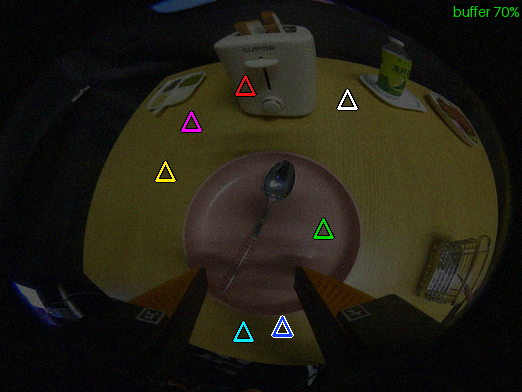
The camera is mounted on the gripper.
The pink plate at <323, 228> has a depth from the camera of 19cm.
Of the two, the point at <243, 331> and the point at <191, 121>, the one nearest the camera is the point at <243, 331>.
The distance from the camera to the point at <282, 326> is 16cm.
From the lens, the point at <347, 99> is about 26cm away.
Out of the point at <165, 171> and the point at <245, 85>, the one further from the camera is the point at <165, 171>.
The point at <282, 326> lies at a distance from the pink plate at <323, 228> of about 15cm.
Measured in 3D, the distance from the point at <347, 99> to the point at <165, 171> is 37cm.
